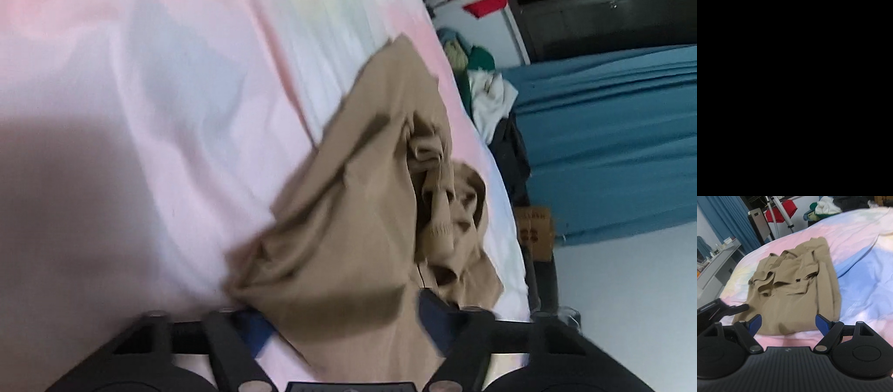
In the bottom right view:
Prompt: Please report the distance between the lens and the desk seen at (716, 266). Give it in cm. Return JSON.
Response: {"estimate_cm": 112.1}

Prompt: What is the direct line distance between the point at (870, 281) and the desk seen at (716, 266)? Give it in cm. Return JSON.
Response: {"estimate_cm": 150.4}

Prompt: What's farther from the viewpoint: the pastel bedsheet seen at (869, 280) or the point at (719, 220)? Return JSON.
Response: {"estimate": "point at (719, 220)"}

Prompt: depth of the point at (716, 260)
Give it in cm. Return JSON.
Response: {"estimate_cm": 112.7}

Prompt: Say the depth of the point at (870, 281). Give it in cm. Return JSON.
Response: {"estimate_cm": 20.0}

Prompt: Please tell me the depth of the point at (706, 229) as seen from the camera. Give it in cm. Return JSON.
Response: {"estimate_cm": 126.9}

